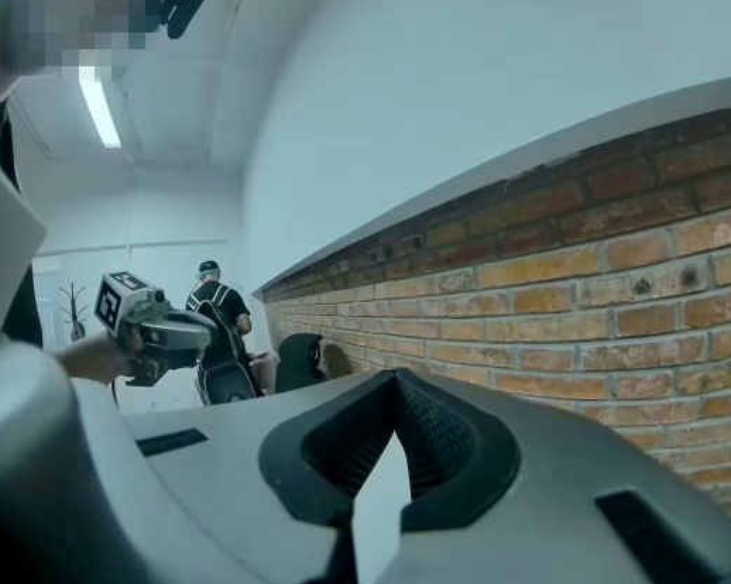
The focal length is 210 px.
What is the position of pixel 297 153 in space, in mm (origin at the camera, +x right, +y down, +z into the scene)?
(-309, -583, 795)

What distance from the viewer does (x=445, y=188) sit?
324 millimetres

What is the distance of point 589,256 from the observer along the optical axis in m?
0.239

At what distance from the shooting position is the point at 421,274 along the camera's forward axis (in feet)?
1.807

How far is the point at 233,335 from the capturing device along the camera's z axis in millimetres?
1448

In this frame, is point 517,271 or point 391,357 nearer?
point 517,271

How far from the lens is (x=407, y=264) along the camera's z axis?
1.919ft

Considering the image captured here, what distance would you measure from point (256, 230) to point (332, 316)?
1.196 m

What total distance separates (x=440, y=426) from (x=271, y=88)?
87.18 inches

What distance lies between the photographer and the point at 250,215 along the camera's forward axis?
1.932 m

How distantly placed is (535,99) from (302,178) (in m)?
0.787

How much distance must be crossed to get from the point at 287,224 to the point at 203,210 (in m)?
2.311

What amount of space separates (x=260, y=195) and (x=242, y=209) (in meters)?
1.392

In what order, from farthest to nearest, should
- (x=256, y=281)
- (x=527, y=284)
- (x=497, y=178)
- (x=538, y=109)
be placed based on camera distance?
(x=256, y=281), (x=527, y=284), (x=497, y=178), (x=538, y=109)

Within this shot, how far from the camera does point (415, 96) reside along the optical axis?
0.298 m

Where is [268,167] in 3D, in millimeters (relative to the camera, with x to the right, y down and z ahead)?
(-666, -807, 1240)

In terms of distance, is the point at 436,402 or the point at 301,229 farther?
the point at 301,229

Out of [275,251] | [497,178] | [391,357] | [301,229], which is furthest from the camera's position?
[275,251]

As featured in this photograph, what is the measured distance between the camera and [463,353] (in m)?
0.478

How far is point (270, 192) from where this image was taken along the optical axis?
47.59 inches

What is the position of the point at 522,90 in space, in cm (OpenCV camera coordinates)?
(20.1, -26.2, 16.2)

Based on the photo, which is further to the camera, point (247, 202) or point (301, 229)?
point (247, 202)

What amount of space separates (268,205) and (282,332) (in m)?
1.130
